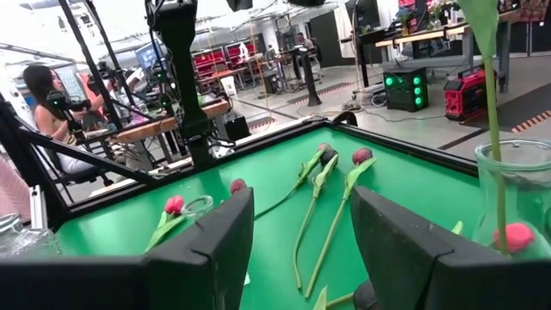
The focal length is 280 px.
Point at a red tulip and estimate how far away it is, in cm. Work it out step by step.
Position in the image: (362, 154)
Edges: (352, 160), (371, 150)
Size in the image = sqrt((371 - 352)**2 + (160 - 150)**2) = 21 px
Real size ~ 4.0 cm
Distance from the camera = focal length * real size / size in the image = 280 * 4.0 / 21 = 53.3 cm
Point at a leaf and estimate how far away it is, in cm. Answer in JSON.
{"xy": [480, 24], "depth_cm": 18.6}
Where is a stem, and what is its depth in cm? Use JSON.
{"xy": [343, 201], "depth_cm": 43.9}
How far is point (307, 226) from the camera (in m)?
0.408
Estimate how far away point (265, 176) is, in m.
0.615
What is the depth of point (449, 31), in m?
2.842
